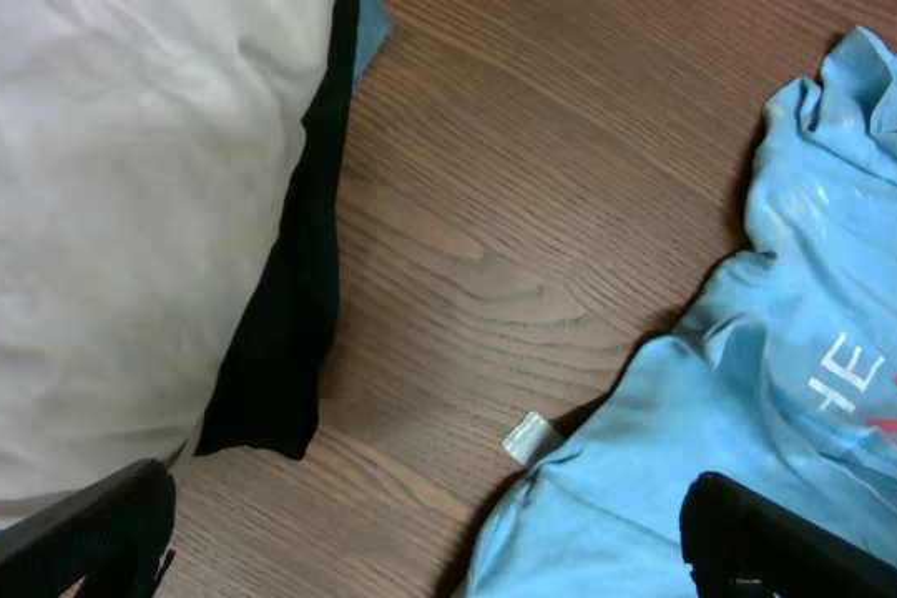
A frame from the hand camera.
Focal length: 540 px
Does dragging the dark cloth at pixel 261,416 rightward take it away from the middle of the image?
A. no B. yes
A.
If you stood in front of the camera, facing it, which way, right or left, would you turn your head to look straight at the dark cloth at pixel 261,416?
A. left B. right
B.
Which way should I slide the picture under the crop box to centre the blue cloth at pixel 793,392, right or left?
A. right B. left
B.
